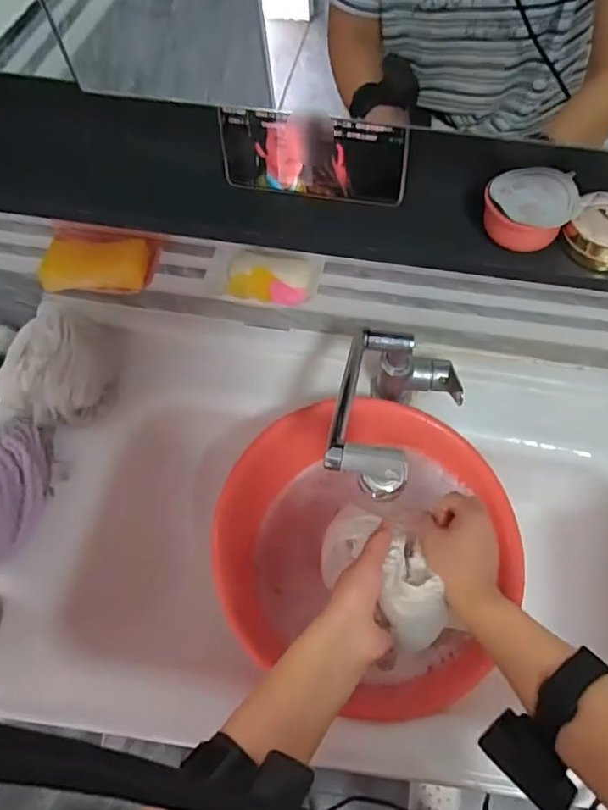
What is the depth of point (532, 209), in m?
0.472
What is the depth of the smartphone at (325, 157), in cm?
50.0
